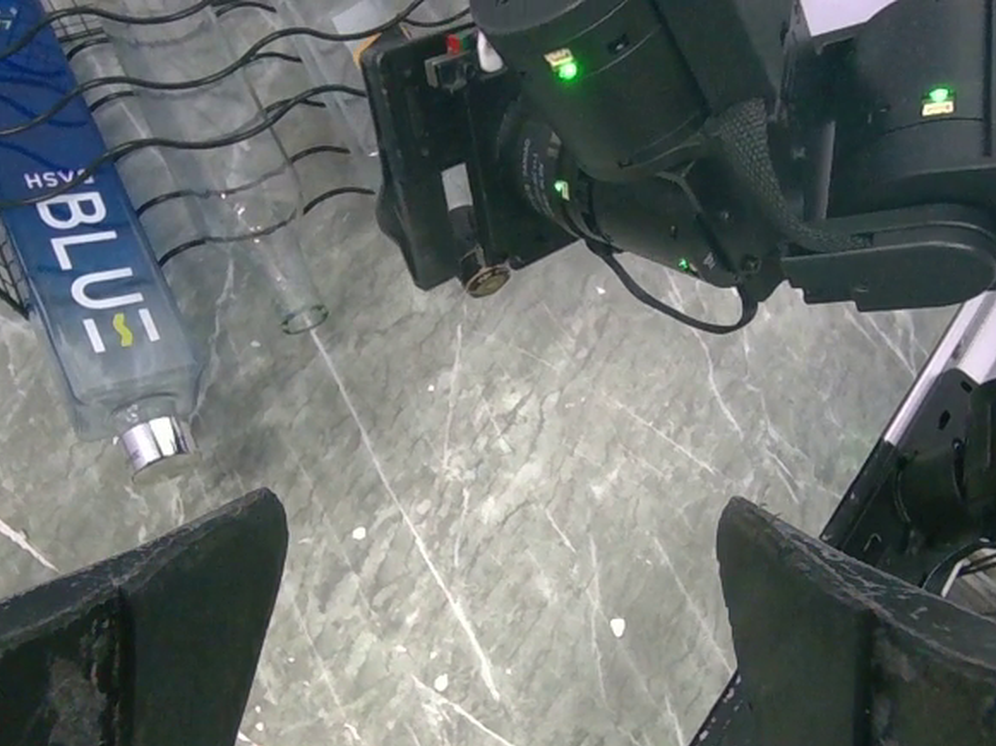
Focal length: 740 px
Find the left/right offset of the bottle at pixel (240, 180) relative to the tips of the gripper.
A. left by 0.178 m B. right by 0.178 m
A. left by 0.178 m
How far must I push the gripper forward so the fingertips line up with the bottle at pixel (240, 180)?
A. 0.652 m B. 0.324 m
B. 0.324 m
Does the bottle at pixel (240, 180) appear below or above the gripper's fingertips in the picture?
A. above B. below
A. above
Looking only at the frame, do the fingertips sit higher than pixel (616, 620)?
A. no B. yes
B. yes
